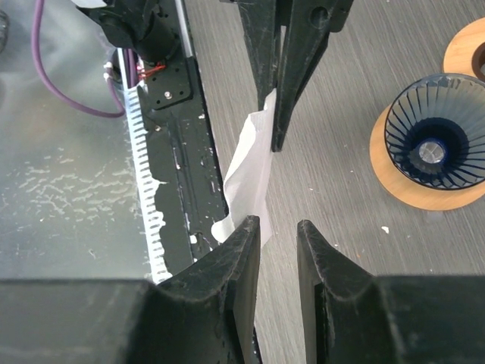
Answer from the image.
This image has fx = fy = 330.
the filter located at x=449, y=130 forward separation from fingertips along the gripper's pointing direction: 15.6 cm.
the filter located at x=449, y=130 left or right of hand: Right.
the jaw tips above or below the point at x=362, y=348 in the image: Above.
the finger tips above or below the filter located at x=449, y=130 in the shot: Below.
